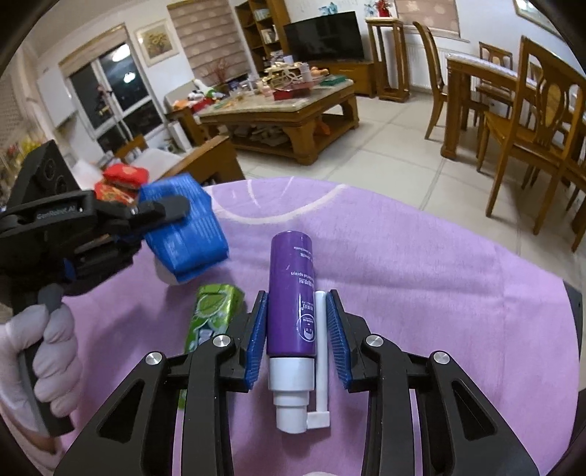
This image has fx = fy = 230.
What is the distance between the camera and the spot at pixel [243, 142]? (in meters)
1.92

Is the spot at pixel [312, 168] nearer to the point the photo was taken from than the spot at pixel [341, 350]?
no

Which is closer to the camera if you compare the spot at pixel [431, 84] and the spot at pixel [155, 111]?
spot at pixel [431, 84]

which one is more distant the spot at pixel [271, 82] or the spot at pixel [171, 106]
spot at pixel [171, 106]

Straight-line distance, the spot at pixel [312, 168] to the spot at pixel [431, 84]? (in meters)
1.16

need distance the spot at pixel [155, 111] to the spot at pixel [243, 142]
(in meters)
1.83

